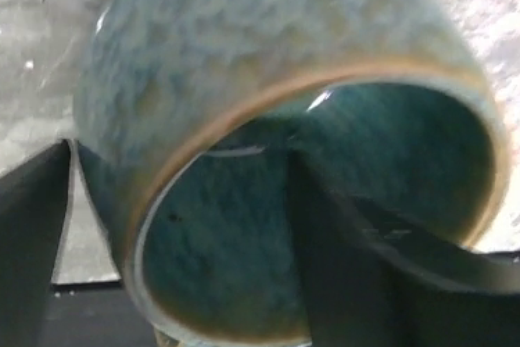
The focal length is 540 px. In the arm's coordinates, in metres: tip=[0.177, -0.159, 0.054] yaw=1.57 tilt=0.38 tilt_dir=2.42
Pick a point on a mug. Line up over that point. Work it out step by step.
Mug: at (271, 21)
Going straight down, the gripper lands at: (148, 69)
Offset right in the picture: about 0.014 m
Offset up in the picture: about 0.052 m
Picture right, in the arm's axes = (cos(yaw), sin(yaw)) = (cos(1.57), sin(1.57)) = (0.001, 1.000)
Picture up, in the arm's axes = (-sin(yaw), cos(yaw)) = (-1.000, 0.001)
Move = offset right * picture right + offset up * picture up = 0.014 * (0.001, 1.000) + 0.052 * (-1.000, 0.001) = (-0.052, 0.014) m
Target = tip + move = (0.177, -0.159) + (-0.052, 0.014) = (0.125, -0.145) m
Distance to move = sqrt((-0.052)^2 + 0.014^2) = 0.054 m
Lined up before moving (within 0.02 m)? 0.054 >= 0.02, so no
